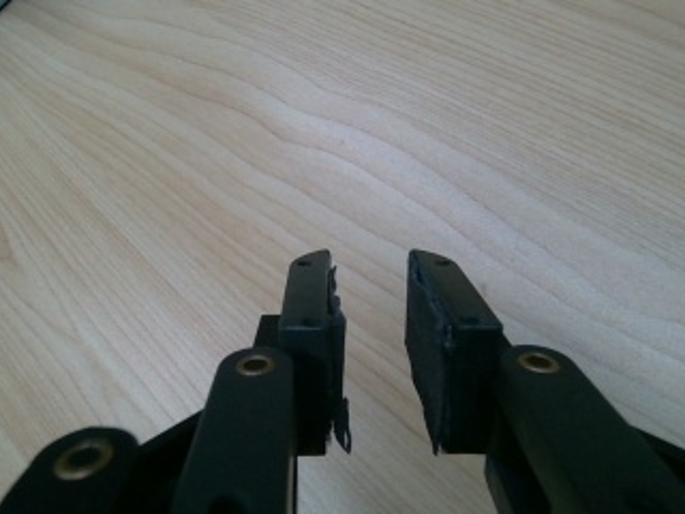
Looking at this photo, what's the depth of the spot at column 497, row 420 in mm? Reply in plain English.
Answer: The depth is 73 millimeters.
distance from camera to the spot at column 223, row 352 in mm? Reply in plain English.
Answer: Roughly 155 millimeters.
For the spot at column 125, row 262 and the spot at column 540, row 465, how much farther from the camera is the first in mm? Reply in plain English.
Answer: The spot at column 125, row 262 is farther by 120 millimeters.
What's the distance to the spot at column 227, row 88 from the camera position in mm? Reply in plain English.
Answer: About 198 millimeters.
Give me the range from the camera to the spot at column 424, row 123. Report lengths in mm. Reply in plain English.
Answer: 174 millimeters from the camera.
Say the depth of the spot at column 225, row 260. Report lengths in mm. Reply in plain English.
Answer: 168 millimeters, roughly.
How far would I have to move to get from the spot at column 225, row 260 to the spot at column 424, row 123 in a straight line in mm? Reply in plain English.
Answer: Straight line: 89 millimeters.
